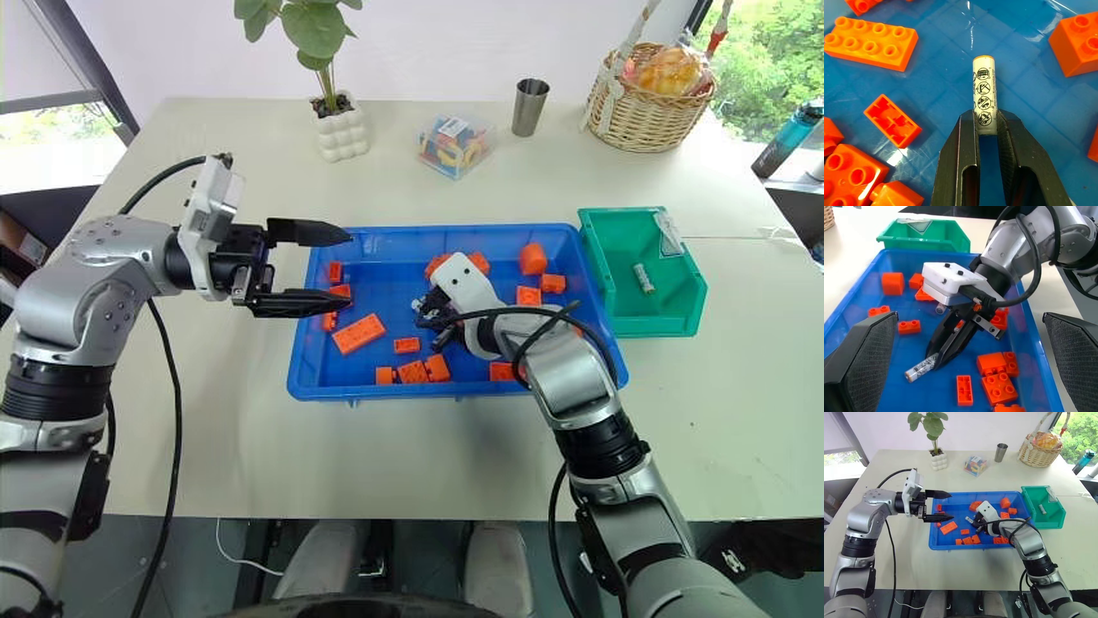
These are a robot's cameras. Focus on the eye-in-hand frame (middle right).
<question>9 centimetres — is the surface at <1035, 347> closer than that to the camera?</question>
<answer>Nope.</answer>
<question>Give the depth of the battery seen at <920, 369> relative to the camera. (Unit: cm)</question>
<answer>23.9 centimetres.</answer>
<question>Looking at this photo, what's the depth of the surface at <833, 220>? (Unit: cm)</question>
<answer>57.8 centimetres.</answer>
